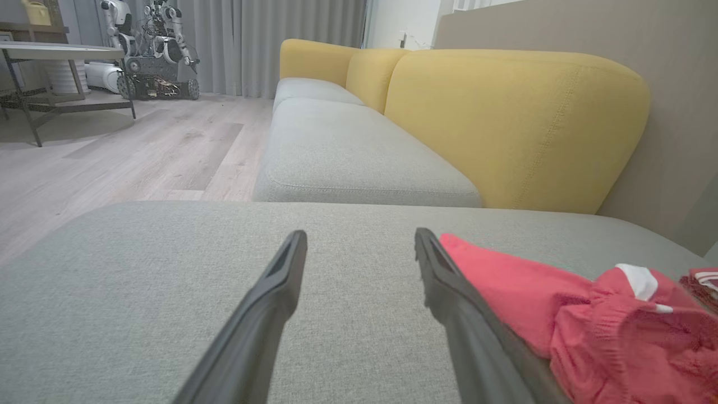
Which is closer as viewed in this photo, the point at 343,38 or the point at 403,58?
the point at 403,58

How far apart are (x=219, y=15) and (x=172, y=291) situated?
3680 mm

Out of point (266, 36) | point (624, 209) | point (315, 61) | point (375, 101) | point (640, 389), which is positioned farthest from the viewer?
point (266, 36)

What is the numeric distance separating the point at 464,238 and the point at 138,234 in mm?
409

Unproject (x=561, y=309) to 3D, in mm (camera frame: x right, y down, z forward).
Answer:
(162, 77, 215)

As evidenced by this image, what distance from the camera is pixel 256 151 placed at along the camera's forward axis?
167.7cm

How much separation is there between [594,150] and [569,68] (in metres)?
0.192

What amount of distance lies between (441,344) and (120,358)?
9.61 inches

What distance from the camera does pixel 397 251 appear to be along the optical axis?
13.11 inches

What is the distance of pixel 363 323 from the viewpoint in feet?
0.777

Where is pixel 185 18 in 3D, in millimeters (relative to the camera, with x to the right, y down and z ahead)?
(-1850, -2082, 2796)

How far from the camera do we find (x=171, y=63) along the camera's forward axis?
258.6cm

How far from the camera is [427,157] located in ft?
2.607

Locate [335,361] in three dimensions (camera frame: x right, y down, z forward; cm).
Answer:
(-1.8, 11.2, 20.6)

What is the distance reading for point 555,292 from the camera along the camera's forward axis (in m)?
0.225

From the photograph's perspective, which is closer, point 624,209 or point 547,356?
point 547,356

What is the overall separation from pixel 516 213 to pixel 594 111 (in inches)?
12.14

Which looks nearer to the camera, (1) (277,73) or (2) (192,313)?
(2) (192,313)

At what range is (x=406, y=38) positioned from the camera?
2.038m

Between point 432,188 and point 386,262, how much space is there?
38.8cm

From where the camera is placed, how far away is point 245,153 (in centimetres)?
161.4

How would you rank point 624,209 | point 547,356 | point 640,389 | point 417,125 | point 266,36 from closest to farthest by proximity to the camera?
point 640,389
point 547,356
point 624,209
point 417,125
point 266,36

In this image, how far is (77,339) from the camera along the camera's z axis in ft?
0.635
